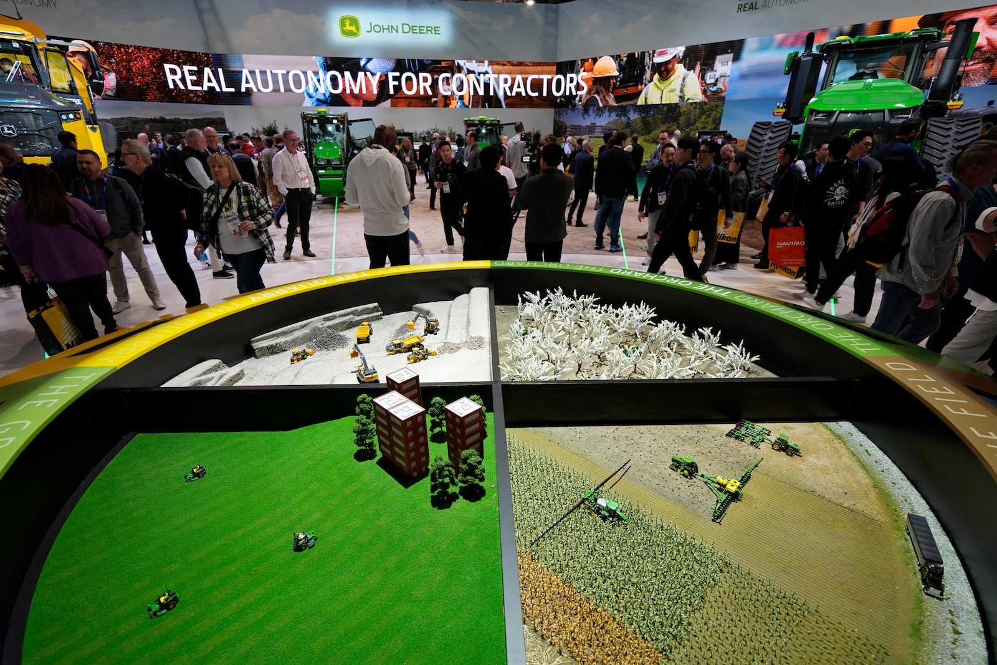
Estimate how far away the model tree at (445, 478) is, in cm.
172.6
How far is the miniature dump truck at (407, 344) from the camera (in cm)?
327.0
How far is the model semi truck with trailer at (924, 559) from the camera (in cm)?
162.7
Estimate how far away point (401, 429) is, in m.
1.78
